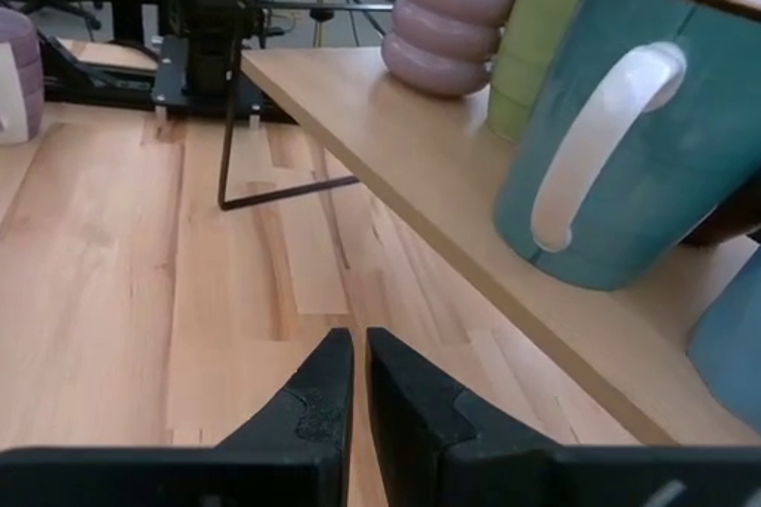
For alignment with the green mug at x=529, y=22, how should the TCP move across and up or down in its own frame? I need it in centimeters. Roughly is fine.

Right 11 cm and up 9 cm

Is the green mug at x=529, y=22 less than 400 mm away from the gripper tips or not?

Yes

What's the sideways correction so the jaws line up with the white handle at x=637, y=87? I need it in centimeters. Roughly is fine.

Right 9 cm

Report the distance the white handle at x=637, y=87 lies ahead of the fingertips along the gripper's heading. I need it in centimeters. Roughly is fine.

About 6 cm

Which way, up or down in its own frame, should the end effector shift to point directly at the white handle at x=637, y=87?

Up

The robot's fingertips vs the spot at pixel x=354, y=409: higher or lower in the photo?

Higher

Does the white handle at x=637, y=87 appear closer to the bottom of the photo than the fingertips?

No

